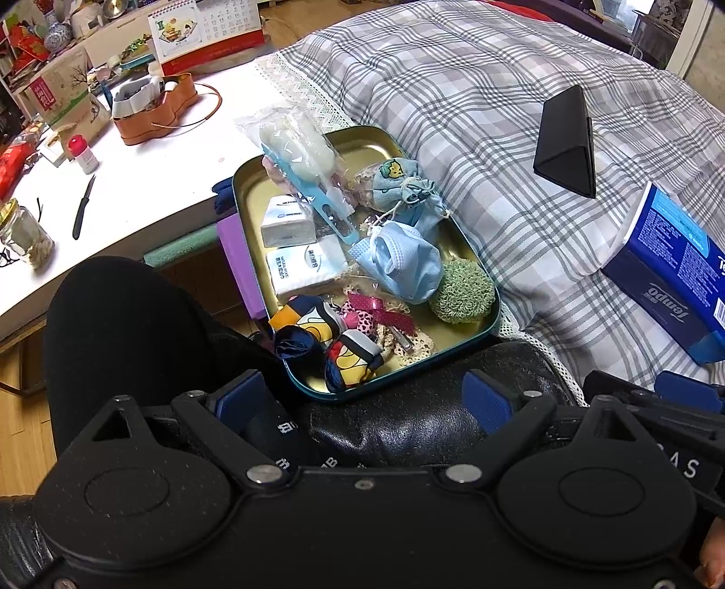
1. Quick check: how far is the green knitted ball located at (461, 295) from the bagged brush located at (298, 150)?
about 20.0 cm
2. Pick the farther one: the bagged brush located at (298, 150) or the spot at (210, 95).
the spot at (210, 95)
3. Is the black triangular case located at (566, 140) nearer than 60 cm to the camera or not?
yes
